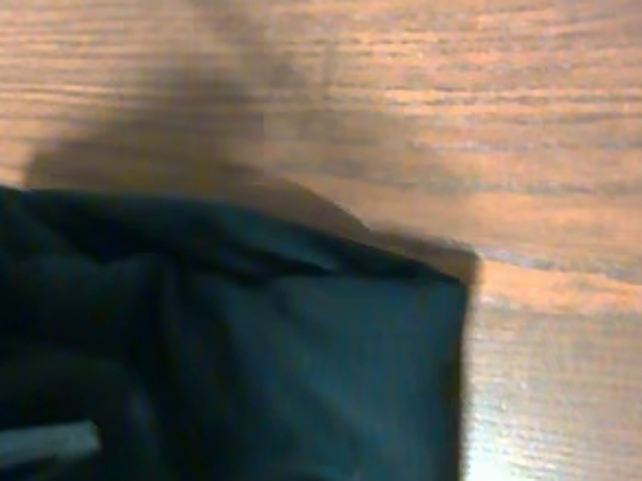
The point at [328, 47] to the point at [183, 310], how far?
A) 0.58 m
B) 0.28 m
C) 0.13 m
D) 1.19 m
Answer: C
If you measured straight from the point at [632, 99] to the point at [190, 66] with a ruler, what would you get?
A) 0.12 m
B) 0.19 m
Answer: B
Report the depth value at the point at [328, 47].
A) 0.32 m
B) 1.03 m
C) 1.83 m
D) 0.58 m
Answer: A
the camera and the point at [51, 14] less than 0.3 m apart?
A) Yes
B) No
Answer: B
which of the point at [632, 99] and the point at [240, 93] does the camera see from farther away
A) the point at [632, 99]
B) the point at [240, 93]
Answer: B
